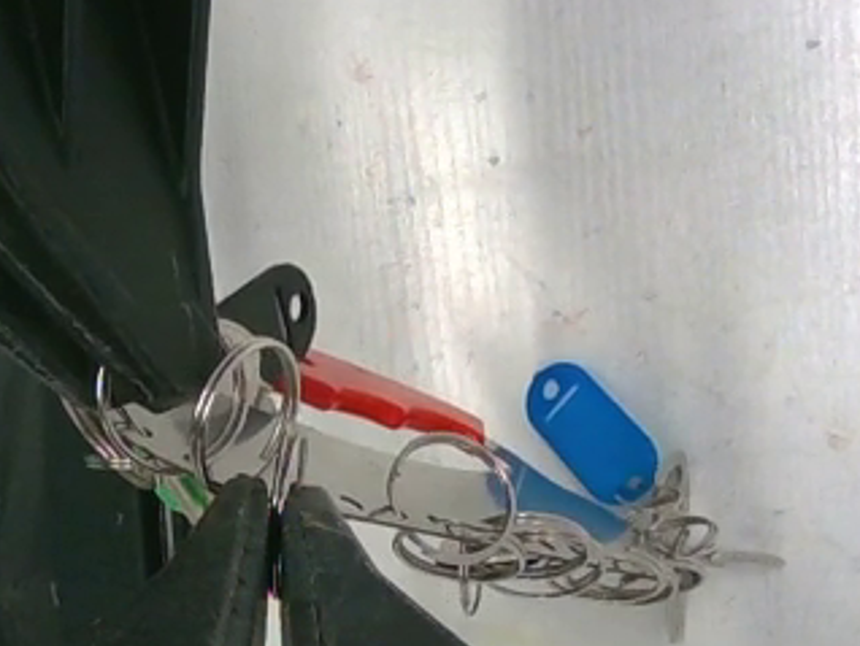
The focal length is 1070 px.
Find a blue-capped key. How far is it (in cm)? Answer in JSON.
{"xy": [580, 420], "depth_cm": 29.9}
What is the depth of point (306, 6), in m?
0.340
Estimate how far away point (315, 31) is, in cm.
33.9
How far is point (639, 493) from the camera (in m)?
0.292
